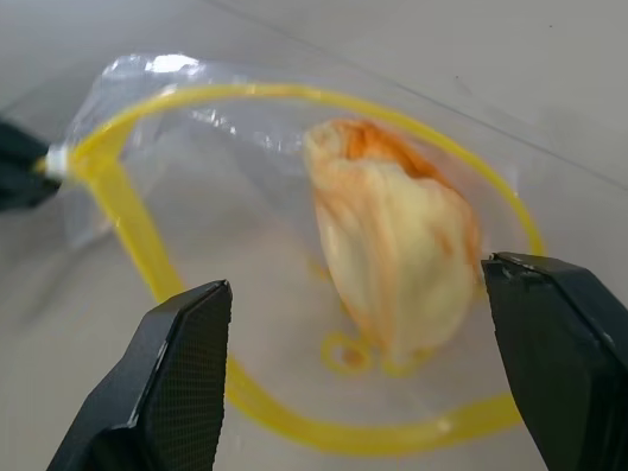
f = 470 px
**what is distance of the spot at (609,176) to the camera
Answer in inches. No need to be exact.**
8 inches

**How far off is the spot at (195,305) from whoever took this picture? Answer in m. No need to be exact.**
0.08 meters

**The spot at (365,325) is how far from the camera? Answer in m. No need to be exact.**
0.15 meters

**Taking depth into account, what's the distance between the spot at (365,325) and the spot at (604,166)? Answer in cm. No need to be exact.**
14 centimeters

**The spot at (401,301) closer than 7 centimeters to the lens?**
no

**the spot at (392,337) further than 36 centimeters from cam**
no

